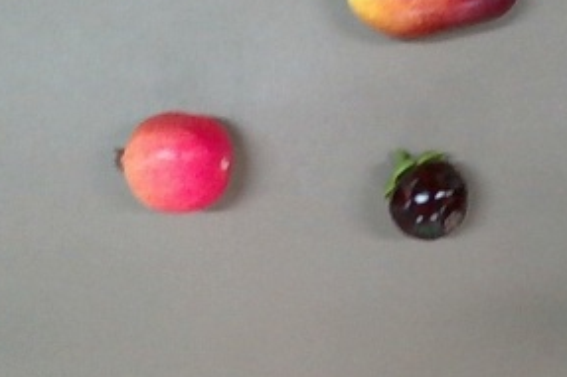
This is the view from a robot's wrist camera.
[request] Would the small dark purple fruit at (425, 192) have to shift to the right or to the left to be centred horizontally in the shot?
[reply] Left.
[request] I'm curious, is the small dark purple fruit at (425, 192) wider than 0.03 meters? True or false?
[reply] True.
